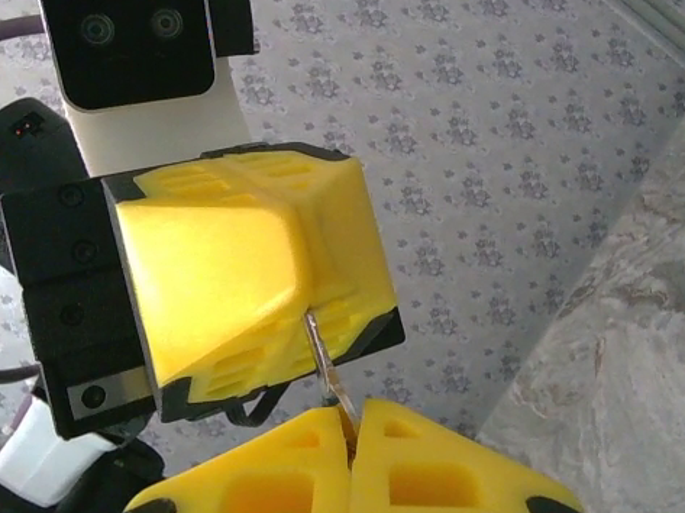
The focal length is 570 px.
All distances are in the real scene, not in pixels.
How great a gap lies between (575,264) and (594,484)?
13.67 inches

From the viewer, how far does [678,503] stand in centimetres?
45.1

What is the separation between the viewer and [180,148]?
14.8 centimetres

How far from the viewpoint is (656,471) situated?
482 millimetres

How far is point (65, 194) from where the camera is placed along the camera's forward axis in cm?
16.1

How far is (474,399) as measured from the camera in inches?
31.54

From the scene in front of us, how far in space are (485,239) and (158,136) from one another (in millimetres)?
683

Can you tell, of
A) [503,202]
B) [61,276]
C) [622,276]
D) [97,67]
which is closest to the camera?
[97,67]

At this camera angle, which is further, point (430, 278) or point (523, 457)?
point (430, 278)

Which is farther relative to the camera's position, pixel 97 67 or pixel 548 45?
pixel 548 45

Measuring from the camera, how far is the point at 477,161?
771 mm

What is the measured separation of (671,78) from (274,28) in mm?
564

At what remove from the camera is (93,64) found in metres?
0.135

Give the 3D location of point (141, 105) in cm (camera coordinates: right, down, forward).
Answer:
(-5.1, -3.9, 14.2)

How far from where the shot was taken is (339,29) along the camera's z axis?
0.730 metres

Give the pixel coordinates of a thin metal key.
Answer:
[325, 368]

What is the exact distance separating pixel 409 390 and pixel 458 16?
51.5 cm

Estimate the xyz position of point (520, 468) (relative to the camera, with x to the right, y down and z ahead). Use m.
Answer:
(0.022, 0.026, 0.072)
